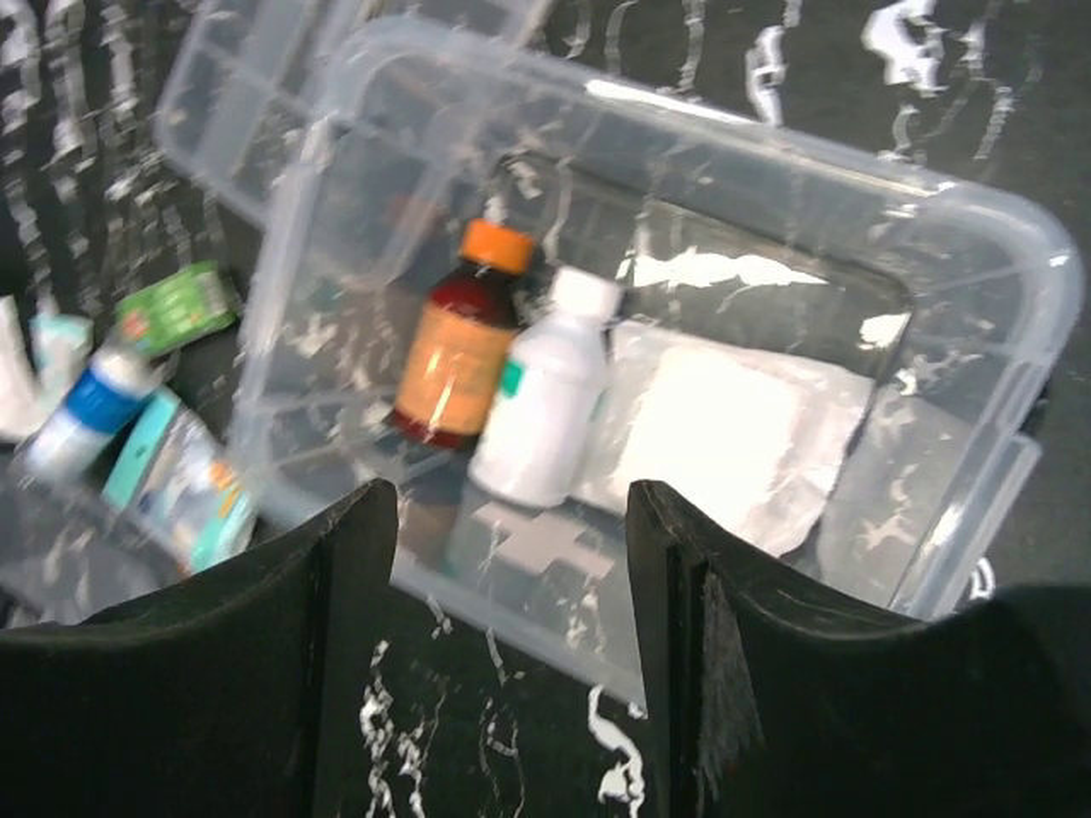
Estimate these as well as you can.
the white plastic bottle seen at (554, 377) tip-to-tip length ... 10.0 centimetres
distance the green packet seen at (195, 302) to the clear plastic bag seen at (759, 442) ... 29.1 centimetres
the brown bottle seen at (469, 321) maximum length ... 9.7 centimetres
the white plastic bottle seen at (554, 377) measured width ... 4.2 centimetres
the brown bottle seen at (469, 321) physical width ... 3.8 centimetres
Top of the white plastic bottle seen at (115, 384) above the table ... 3.6 centimetres
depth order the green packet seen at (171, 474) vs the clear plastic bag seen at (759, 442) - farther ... the green packet
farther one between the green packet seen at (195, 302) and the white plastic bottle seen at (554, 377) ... the green packet
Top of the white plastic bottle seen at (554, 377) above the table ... 4.5 centimetres
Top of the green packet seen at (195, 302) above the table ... 2.3 centimetres
